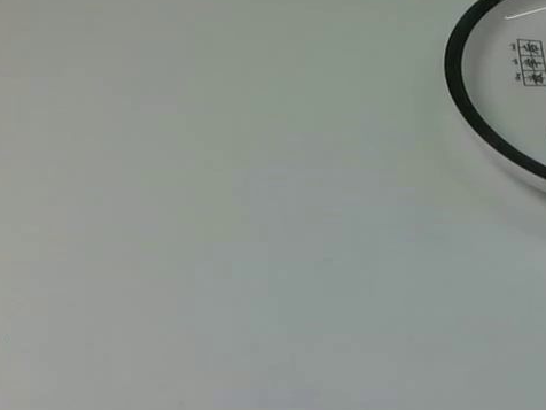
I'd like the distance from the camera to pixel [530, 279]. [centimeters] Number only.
42.5
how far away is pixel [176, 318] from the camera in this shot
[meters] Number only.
0.424
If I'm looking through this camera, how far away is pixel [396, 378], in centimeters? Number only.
39.2
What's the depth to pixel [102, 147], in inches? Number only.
20.0
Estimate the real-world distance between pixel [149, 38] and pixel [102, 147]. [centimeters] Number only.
9.0
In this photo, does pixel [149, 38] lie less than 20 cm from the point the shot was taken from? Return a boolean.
false
